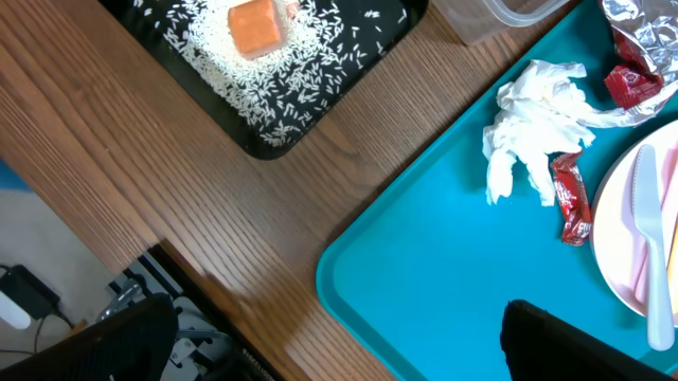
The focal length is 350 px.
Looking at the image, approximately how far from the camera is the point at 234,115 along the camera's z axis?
0.31 meters

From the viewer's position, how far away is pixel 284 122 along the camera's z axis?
30.5 centimetres

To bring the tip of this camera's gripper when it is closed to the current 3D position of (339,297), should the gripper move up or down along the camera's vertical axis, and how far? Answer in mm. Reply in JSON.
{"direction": "down", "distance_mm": 68}

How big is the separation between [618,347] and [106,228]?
1.650 ft

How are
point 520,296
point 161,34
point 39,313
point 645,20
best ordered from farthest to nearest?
point 39,313
point 520,296
point 161,34
point 645,20

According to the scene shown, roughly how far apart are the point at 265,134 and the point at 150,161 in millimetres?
113

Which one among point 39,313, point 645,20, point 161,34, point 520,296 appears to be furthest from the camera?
point 39,313

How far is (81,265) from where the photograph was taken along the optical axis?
122.6 cm

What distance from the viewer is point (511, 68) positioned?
10.93 inches

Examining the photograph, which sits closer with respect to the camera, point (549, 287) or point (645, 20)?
point (645, 20)

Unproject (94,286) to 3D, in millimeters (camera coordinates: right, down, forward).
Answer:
(-889, 345, 1237)

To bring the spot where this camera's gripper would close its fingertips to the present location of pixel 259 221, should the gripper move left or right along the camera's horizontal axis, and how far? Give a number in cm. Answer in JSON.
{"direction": "left", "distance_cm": 7.5}

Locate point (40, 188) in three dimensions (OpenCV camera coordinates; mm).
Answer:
(-289, -2, 329)

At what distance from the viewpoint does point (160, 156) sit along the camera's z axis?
31.9cm

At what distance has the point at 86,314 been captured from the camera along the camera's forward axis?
1.26 meters

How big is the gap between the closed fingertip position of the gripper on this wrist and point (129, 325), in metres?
0.05

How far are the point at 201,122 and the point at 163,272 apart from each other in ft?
0.47

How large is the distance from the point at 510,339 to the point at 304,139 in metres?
0.25

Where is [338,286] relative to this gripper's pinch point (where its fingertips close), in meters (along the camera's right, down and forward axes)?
(0.000, 0.056, 0.231)

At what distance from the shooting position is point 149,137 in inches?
12.45

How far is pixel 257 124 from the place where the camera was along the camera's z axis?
30.6 centimetres

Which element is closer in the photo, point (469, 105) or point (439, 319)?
point (469, 105)

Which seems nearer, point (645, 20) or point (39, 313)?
point (645, 20)

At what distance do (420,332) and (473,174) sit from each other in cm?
15.9

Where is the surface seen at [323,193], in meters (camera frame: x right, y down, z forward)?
(-0.015, 0.002, 0.317)

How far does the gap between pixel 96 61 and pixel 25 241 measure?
52.07 inches

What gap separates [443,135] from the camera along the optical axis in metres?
0.29
